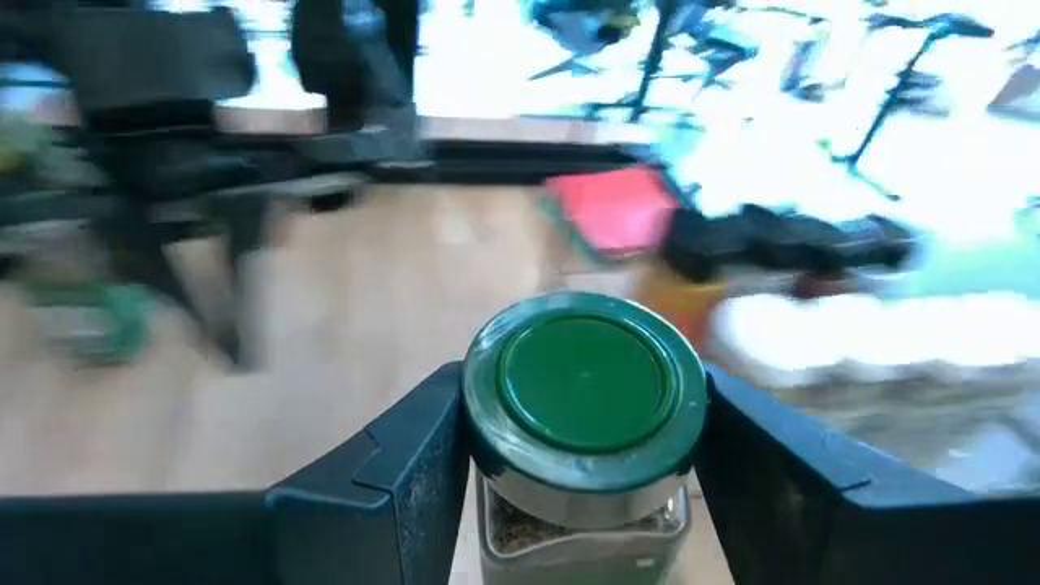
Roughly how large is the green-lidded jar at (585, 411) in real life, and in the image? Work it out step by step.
Physical span ≈ 3.9 cm
Endpoints: (467, 411), (706, 411)
Span in pixels = 706 - 467 = 239 px
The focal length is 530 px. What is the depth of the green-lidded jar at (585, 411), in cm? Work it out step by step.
Depth = focal length · physical span / span in pixels = 530 · 3.9 / 239 = 8.6 cm
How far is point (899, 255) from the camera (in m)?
0.312
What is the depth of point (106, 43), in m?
0.178
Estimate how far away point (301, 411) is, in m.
0.337
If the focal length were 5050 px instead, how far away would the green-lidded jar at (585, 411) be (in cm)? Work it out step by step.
Depth = focal length · physical span / span in pixels = 5050 · 3.9 / 239 = 82.4 cm
